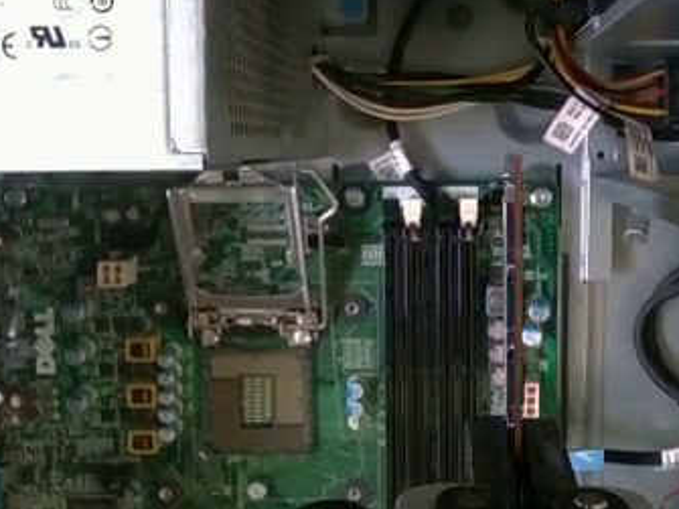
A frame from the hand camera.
The range from the camera to point (586, 392) is 12.6in.
The distance of point (232, 23) from point (29, 195) is about 6.8in.
Looking at point (59, 422) and point (73, 153), the one further back is point (59, 422).
The actual distance between point (586, 392) and point (311, 453) is close to 4.4in.
The actual distance between point (59, 422) and point (234, 126) is close to 7.8in.
Between point (311, 453) and point (234, 126), the greater distance from the camera belongs to point (311, 453).
Point (29, 195) is at a depth of 13.0in.
The range from the camera to point (232, 23) is 7.4in.
